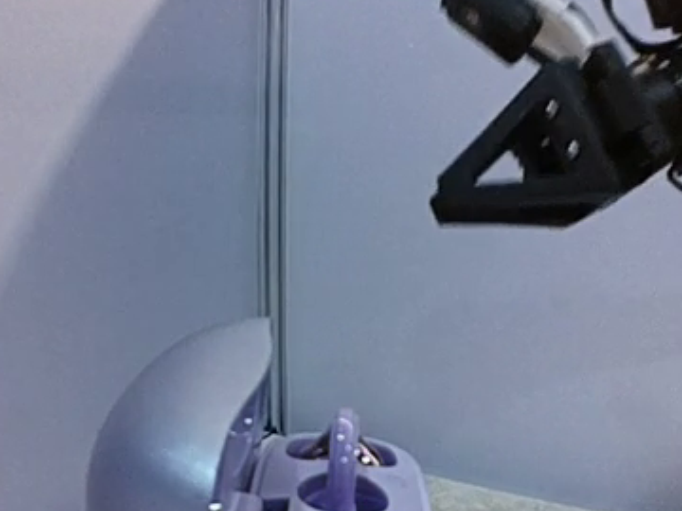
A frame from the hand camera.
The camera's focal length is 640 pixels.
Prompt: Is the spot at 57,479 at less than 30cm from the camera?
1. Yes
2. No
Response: 2

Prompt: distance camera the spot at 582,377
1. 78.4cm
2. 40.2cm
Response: 1

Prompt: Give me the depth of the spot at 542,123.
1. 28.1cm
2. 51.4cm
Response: 1

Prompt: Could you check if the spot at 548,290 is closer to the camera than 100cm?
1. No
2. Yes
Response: 2

